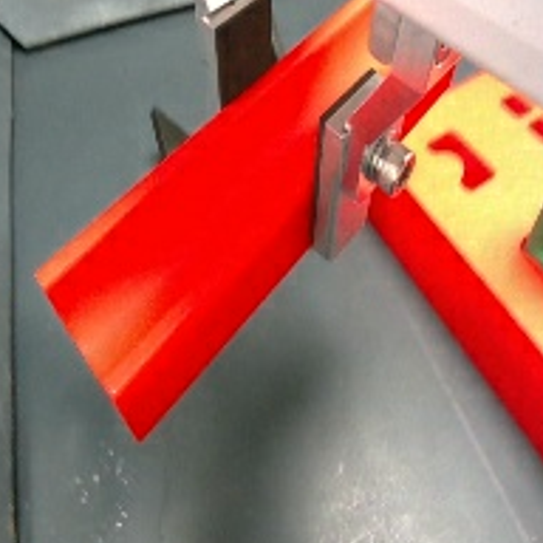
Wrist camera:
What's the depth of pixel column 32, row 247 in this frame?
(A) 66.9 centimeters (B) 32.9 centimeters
B
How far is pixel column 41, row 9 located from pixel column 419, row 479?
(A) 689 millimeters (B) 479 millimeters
B
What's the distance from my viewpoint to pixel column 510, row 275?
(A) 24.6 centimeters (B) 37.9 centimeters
A
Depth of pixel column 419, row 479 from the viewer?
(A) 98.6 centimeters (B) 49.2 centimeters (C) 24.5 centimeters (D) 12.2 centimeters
C
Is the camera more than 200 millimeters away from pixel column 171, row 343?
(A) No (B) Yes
A
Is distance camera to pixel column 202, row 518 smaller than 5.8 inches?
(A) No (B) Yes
A
